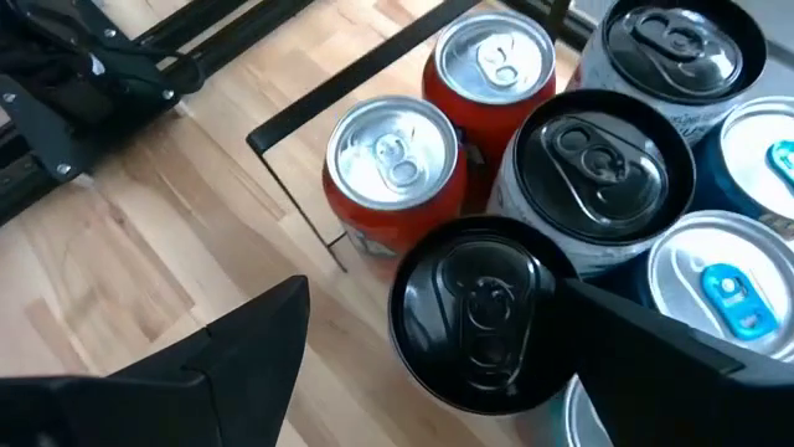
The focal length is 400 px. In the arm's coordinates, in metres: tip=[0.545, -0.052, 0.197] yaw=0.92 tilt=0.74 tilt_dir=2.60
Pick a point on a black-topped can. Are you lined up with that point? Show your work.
Black-topped can: at (481, 309)
Where the gripper would land if lowered straight down: (443, 295)
Error right in the image: about 0.011 m
Error up in the image: about -0.004 m
Image right, in the arm's axes = (cos(yaw), sin(yaw)) = (cos(0.92), sin(0.92)) = (0.606, 0.796)
Image up, in the arm's axes = (-sin(yaw), cos(yaw)) = (-0.796, 0.606)
Move = error right * image right + error up * image up = 0.011 * (0.606, 0.796) + (-0.004) * (-0.796, 0.606) = (0.010, 0.006) m
Target = tip + move = (0.545, -0.052) + (0.010, 0.006) = (0.555, -0.046) m
Distance to move = sqrt(0.010^2 + 0.006^2) = 0.012 m
Lined up (within 0.02 m)? 0.012 < 0.02, so yes
